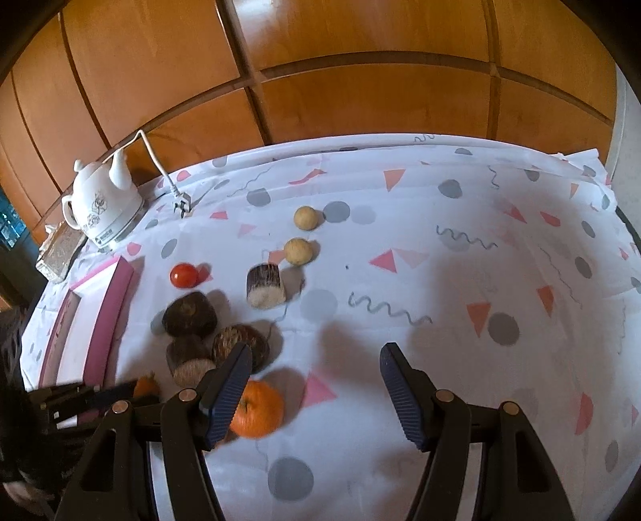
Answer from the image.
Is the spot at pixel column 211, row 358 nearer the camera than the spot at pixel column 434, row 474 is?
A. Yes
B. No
B.
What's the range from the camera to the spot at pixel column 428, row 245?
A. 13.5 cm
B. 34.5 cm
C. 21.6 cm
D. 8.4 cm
C.
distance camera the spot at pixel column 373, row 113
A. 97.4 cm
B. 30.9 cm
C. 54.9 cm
B.
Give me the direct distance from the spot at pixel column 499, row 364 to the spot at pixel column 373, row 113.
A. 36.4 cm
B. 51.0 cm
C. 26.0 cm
A.
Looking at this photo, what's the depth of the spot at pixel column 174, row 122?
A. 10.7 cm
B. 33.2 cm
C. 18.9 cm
B.
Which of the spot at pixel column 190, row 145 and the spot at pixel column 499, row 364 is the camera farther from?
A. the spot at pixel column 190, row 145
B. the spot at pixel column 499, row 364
A.
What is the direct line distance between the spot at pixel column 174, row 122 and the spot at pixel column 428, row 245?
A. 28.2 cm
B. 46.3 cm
B.
